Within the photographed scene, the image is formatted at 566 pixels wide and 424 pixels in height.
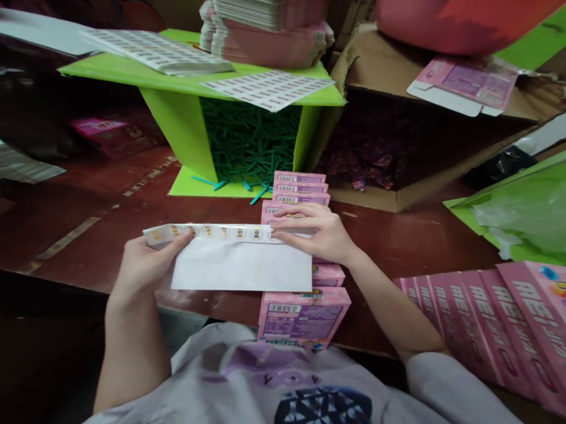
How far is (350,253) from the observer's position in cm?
23.4

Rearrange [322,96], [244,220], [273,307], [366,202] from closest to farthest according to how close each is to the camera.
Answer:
[273,307], [322,96], [244,220], [366,202]

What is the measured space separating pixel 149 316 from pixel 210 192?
16.86 inches

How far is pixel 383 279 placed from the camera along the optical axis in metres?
0.243

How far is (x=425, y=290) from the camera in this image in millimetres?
377

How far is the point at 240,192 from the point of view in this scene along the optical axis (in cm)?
60.6

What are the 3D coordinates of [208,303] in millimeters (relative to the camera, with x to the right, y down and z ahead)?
(-158, 258, 411)

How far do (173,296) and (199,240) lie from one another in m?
0.256

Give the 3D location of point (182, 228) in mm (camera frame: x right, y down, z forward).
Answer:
(-142, 31, 275)

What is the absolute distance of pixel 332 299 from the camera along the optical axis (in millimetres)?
283

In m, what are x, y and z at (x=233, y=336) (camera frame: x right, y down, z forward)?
(-0.108, 0.360, 0.420)

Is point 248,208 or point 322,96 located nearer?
point 322,96

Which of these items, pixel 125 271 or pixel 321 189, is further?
pixel 321 189

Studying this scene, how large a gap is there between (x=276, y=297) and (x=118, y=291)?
0.643 feet

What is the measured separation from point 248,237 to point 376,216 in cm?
48.9

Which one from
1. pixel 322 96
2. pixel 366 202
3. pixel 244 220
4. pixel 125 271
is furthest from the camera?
pixel 366 202

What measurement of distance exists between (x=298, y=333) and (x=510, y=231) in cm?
82.5

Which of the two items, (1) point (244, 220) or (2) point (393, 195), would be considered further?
(2) point (393, 195)

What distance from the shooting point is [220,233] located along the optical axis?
26.8 cm

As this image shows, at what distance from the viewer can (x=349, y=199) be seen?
0.628m

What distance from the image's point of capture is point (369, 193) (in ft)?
2.125

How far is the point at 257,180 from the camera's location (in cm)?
63.4

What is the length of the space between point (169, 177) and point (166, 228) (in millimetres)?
454
